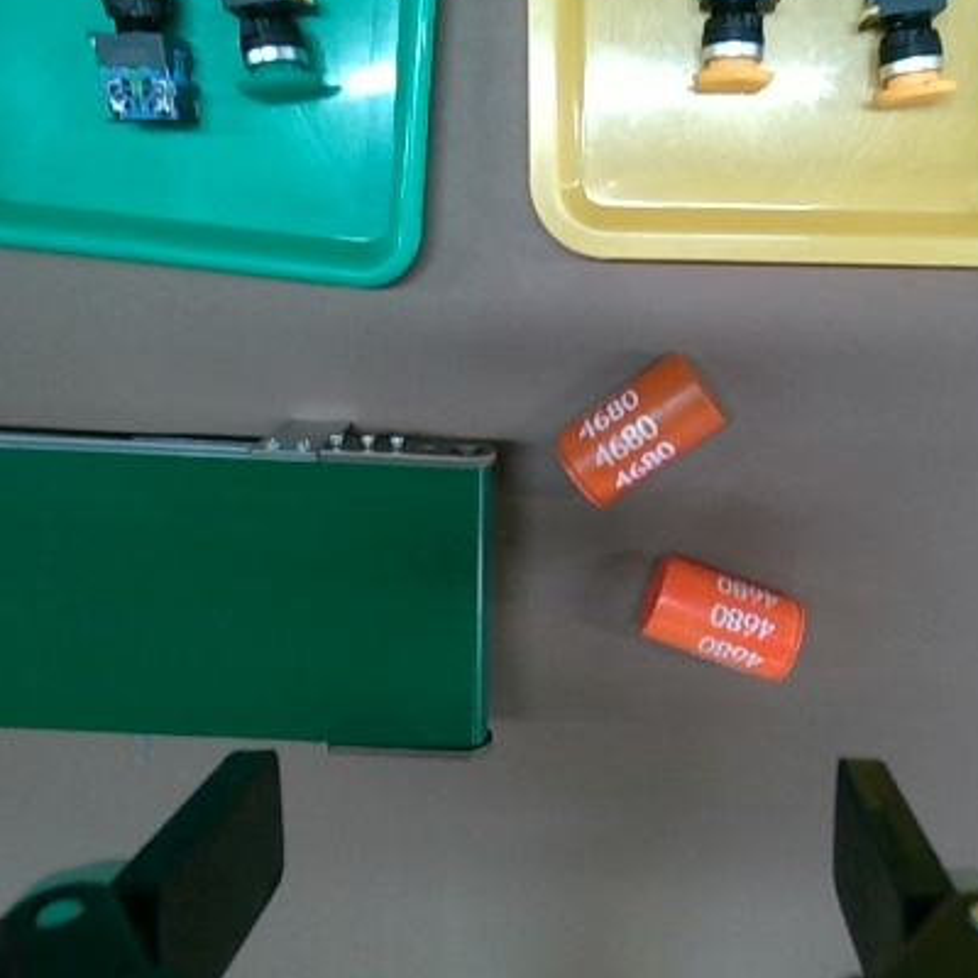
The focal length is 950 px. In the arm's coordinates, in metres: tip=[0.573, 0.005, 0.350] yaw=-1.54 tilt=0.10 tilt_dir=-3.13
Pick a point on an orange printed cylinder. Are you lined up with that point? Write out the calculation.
Orange printed cylinder: at (632, 433)
Spot straight below the gripper: (603, 415)
Gap right in the image ≈ 0.015 m
Gap up in the image ≈ -0.009 m
Image right, in the arm's axes = (cos(yaw), sin(yaw)) = (cos(-1.54), sin(-1.54)) = (0.031, -1.000)
Image up, in the arm's axes = (-sin(yaw), cos(yaw)) = (1.000, 0.031)
Move = gap right × image right + gap up × image up = 0.015 × (0.031, -1.000) + (-0.009) × (1.000, 0.031) = (-0.009, -0.015) m
Goal = tip + move = (0.573, 0.005) + (-0.009, -0.015) = (0.564, -0.010) m
Length of the move = √((-0.009)² + (-0.015)²) = 0.017 m
Lined up (within 0.02 m)? 0.017 < 0.02, so yes
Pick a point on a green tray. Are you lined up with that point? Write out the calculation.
Green tray: at (306, 189)
Spot straight below the gripper: (603, 415)
Gap right in the image ≈ -0.151 m
Gap up in the image ≈ 0.115 m
Image right, in the arm's axes = (cos(yaw), sin(yaw)) = (cos(-1.54), sin(-1.54)) = (0.031, -1.000)
Image up, in the arm's axes = (-sin(yaw), cos(yaw)) = (1.000, 0.031)
Move = gap right × image right + gap up × image up = -0.151 × (0.031, -1.000) + 0.115 × (1.000, 0.031) = (0.110, 0.155) m
Goal = tip + move = (0.573, 0.005) + (0.110, 0.155) = (0.683, 0.160) m
Length of the move = √(0.110² + 0.155²) = 0.190 m
Lined up (within 0.02 m)? 0.190 ≥ 0.02, so no
